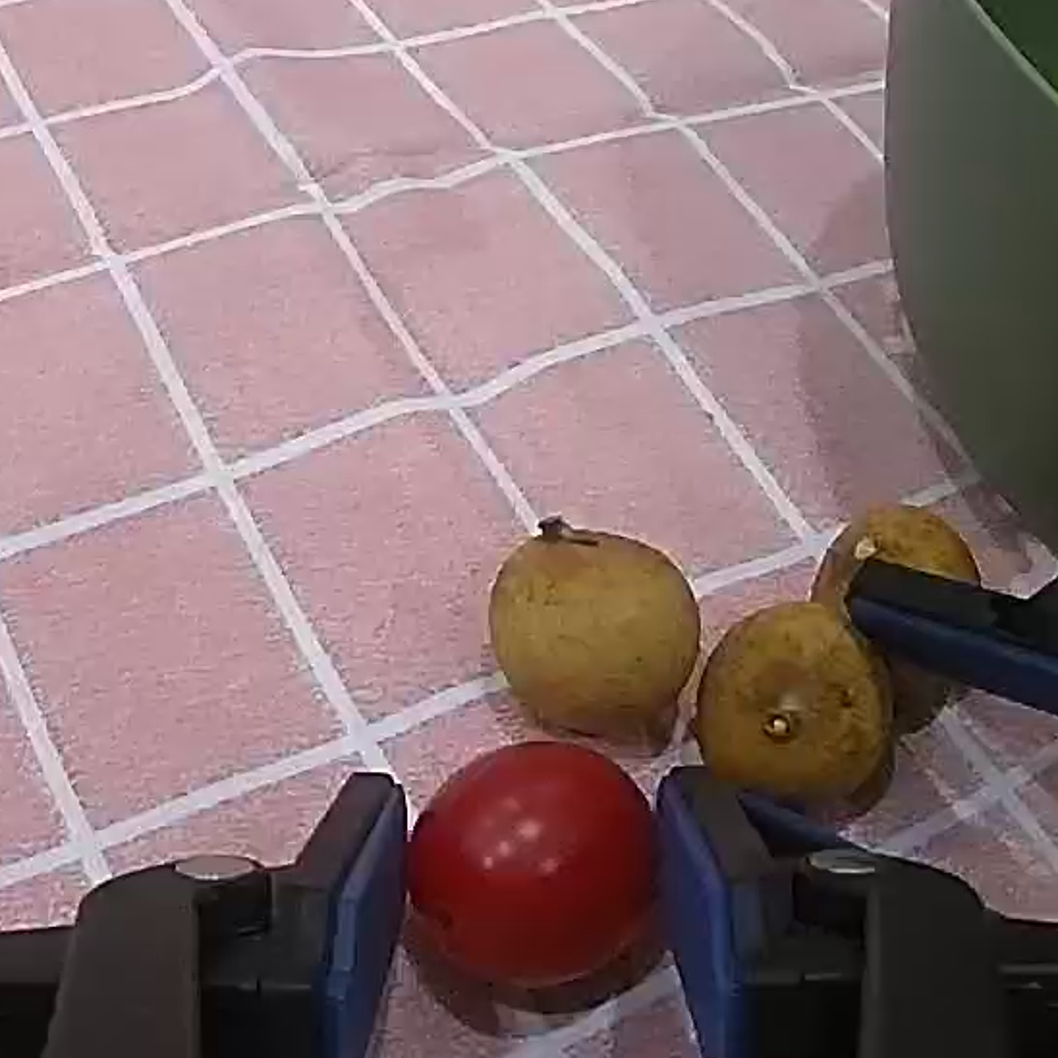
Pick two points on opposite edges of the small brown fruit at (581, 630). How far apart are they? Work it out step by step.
Real span ≈ 2.7 cm
Endpoints: (489, 607), (695, 660)
Span in pixels = √((695 - 489)² + (660 - 607)²) = 213 px
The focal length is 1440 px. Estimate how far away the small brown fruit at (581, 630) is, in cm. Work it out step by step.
Distance = focal length × real span / span in pixels = 1440 × 2.7 / 213 = 18.3 cm
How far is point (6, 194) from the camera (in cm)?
24.0
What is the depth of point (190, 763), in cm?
17.8
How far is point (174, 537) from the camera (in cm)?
20.0
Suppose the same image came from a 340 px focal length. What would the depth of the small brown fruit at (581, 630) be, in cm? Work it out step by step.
Distance = focal length × real span / span in pixels = 340 × 2.7 / 213 = 4.3 cm
